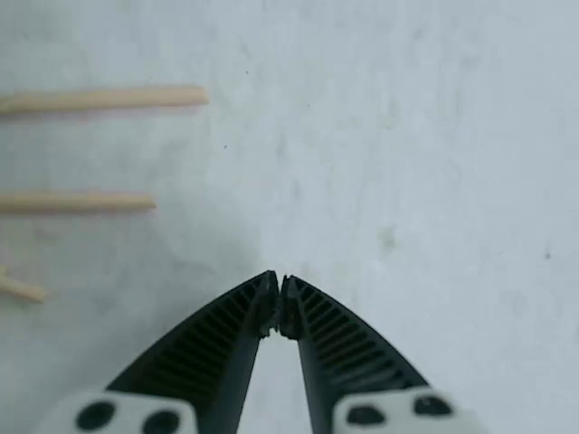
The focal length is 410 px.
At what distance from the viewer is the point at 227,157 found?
0.144 meters

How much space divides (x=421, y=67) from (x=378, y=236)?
0.072 meters

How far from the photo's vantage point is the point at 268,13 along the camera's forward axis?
15.0cm

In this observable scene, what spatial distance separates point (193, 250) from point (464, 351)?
118mm

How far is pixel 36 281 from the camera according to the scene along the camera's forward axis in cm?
12.4

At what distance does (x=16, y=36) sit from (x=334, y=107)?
0.106 meters

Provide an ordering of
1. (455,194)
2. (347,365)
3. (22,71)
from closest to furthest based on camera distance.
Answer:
1. (347,365)
2. (22,71)
3. (455,194)

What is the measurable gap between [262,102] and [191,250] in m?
0.059

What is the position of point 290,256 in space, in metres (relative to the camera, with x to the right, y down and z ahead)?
(-0.003, 0.014, 0.149)

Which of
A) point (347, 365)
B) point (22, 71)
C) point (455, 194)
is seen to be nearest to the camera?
point (347, 365)

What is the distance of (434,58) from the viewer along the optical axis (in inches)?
6.73

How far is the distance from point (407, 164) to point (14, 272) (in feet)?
0.464

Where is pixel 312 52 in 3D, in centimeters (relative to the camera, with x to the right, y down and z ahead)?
(0.5, -6.2, 15.5)

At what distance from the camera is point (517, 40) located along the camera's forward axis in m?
0.184

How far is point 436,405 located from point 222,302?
5.9 cm

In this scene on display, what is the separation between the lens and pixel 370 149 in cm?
16.1

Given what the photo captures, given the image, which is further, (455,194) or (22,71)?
(455,194)

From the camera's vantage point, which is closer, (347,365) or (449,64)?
(347,365)

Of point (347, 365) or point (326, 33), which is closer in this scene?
point (347, 365)

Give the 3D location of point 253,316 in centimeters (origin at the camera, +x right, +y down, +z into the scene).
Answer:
(-1.2, 2.6, 10.8)

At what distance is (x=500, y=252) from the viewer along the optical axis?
6.98 inches

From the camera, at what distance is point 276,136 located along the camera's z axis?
14.9 cm

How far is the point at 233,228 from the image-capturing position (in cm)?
14.3
